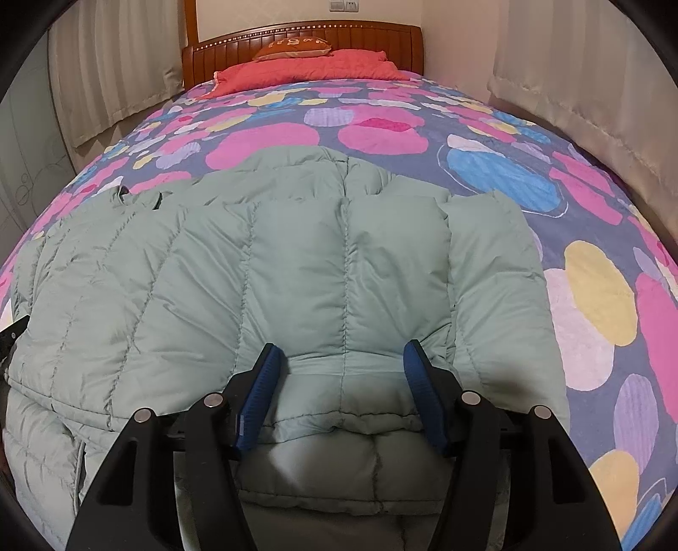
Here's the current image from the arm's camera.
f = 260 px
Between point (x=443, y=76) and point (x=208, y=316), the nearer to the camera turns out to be point (x=208, y=316).
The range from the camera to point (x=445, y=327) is 11.0 cm.
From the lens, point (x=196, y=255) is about 12.6 cm away.
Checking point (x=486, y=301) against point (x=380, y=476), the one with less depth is point (x=380, y=476).
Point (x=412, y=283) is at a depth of 11.3 cm.
